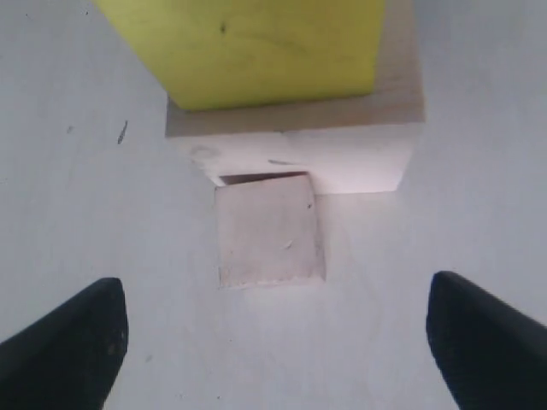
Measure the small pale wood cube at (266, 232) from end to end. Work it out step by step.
Real size: about 4.1 cm
Edge pixels: (261, 181), (273, 284)
Apparent size = sqrt((273 - 261)^2 + (284 - 181)^2) = 104 px
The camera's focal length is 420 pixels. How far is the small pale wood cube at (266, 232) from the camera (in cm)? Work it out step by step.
Distance from the camera = focal length * real size / apparent size = 420 * 4.1 / 104 = 16.6 cm
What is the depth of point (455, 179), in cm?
19.5
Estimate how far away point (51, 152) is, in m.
0.240
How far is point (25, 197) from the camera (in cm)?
23.5
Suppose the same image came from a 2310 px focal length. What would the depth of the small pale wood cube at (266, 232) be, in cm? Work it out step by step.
Distance from the camera = focal length * real size / apparent size = 2310 * 4.1 / 104 = 91.1 cm
